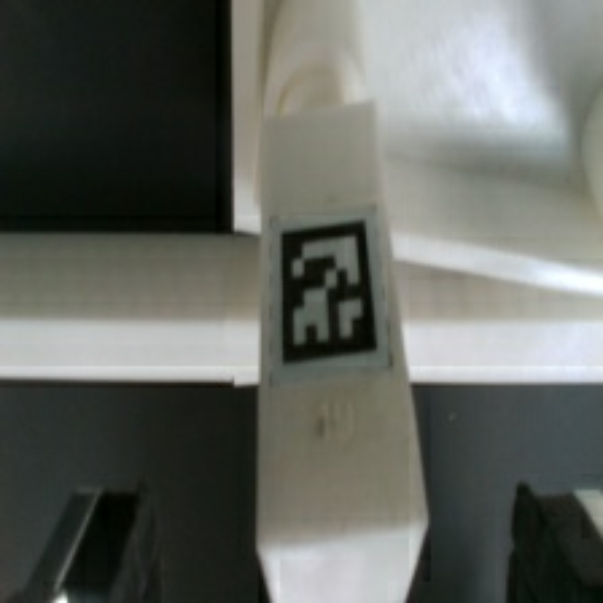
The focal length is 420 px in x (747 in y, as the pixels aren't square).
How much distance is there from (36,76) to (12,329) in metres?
0.06

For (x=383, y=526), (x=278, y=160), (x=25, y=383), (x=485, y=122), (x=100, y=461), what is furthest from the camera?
(x=100, y=461)

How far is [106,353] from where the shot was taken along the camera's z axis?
0.557ft

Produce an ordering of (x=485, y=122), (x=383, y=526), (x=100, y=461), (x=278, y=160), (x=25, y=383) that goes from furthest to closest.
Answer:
(x=100, y=461), (x=25, y=383), (x=485, y=122), (x=278, y=160), (x=383, y=526)

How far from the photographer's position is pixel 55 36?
0.491 feet

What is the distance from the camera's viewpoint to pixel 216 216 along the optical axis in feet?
0.59

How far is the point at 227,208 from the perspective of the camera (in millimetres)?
177

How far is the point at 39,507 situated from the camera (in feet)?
0.89

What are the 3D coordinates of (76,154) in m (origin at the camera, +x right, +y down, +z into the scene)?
(-0.091, -0.032, 0.169)

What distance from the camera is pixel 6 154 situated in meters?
0.17

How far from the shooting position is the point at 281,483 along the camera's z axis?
0.257 feet

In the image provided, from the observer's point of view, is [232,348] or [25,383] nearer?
[232,348]

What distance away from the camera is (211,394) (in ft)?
0.74

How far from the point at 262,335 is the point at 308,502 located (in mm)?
22

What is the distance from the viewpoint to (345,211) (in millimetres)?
98

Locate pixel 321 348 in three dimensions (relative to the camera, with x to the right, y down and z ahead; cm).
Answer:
(0.3, 0.6, 8.7)

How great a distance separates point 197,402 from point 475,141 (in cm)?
15.4

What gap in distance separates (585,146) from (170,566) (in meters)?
0.28

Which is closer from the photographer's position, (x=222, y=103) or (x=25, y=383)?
(x=222, y=103)

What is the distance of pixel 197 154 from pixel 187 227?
2.2 cm

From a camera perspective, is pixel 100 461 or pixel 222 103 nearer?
pixel 222 103

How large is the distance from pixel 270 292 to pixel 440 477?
7.53 inches

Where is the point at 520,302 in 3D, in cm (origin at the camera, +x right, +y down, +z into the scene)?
(7.9, 0.1, 15.7)
